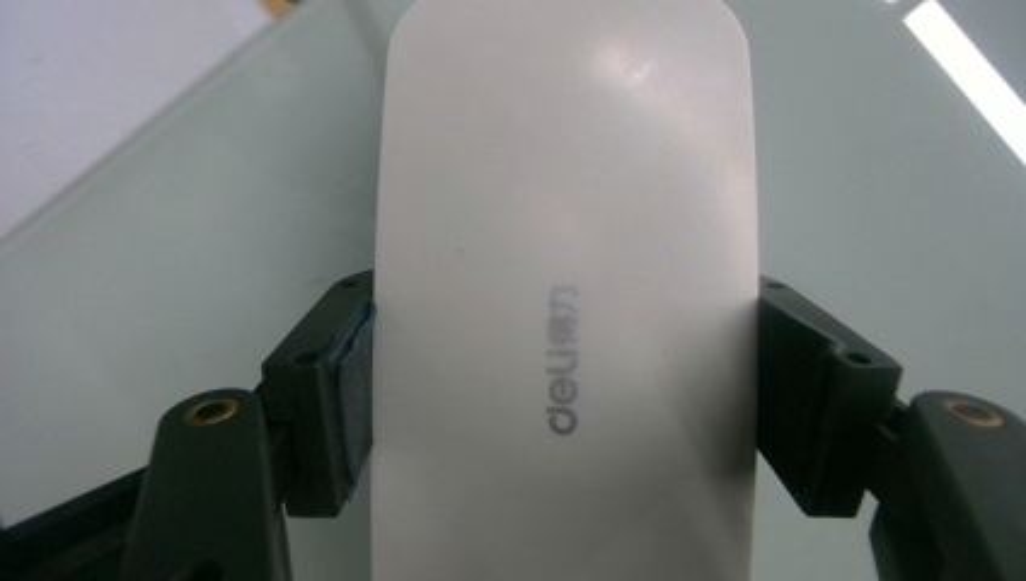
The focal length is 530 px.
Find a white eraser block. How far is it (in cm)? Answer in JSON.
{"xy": [567, 282], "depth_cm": 8.7}
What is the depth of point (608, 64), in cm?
9.0
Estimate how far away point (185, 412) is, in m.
0.065
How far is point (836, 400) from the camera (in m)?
0.071
